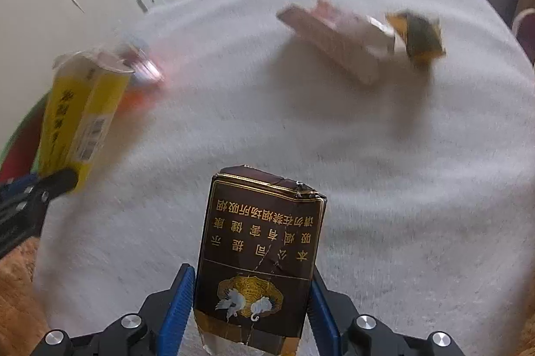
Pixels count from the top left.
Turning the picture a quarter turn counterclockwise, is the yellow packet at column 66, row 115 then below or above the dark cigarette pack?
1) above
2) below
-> 2) below
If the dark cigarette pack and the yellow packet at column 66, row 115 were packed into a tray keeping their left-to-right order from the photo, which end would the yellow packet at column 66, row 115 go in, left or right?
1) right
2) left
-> 2) left
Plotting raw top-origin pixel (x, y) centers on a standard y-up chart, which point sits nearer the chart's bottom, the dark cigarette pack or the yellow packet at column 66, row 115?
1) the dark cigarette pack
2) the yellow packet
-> 2) the yellow packet
